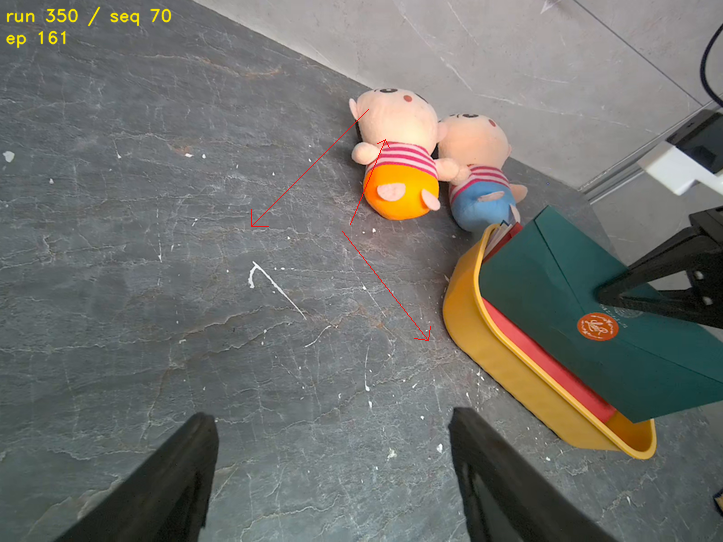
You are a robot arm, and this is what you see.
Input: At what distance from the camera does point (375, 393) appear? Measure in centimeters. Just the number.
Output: 27.9
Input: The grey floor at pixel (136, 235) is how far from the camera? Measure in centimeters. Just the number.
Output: 23.3
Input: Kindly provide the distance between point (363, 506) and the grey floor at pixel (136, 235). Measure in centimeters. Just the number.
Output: 26.7
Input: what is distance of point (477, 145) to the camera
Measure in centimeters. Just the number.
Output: 42.5
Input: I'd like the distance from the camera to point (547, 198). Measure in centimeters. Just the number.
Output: 66.6
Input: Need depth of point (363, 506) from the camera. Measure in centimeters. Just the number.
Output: 23.5
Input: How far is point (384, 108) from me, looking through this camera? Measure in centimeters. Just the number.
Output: 36.5
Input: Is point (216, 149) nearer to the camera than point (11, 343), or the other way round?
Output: point (11, 343)
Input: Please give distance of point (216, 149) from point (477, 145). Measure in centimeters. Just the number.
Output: 33.6
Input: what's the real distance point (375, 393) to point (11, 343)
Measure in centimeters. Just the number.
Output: 26.0
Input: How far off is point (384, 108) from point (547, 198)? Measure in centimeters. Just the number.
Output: 46.8
